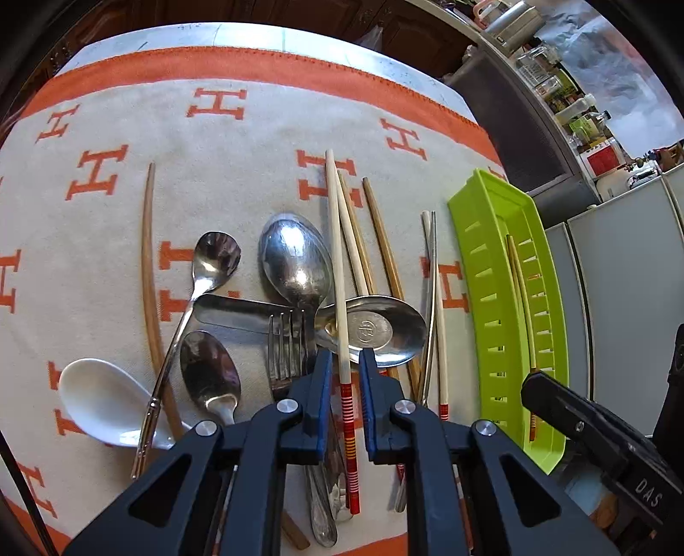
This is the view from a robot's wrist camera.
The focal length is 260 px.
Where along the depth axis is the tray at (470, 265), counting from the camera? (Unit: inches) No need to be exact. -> 8 inches
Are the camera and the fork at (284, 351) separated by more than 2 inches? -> Yes
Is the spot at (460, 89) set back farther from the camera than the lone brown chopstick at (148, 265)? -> Yes
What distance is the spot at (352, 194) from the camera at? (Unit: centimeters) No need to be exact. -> 18 centimeters
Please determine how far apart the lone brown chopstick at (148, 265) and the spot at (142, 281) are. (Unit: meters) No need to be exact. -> 0.01 meters
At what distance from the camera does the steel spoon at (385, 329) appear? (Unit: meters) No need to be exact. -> 0.15 meters
